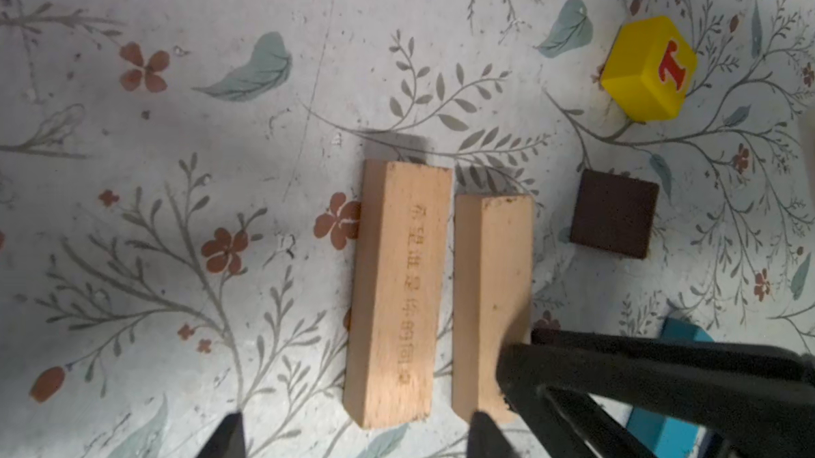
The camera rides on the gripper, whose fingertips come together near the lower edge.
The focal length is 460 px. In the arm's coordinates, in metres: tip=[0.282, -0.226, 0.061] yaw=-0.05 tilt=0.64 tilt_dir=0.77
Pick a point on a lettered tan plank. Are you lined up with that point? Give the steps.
Lettered tan plank: at (397, 293)
Spot straight below the gripper: (275, 358)
Error right in the image ≈ 0.032 m
Error up in the image ≈ 0.018 m
Image right, in the arm's axes = (cos(yaw), sin(yaw)) = (cos(-0.05), sin(-0.05)) = (0.999, -0.050)
Image up, in the arm's axes = (-sin(yaw), cos(yaw)) = (0.050, 0.999)
Move = error right × image right + error up × image up = 0.032 × (0.999, -0.050) + 0.018 × (0.050, 0.999) = (0.033, 0.016) m
Goal = tip + move = (0.282, -0.226) + (0.033, 0.016) = (0.315, -0.210) m
Length of the move = √(0.033² + 0.016²) = 0.037 m
Lined up (within 0.02 m)? 0.037 ≥ 0.02, so no
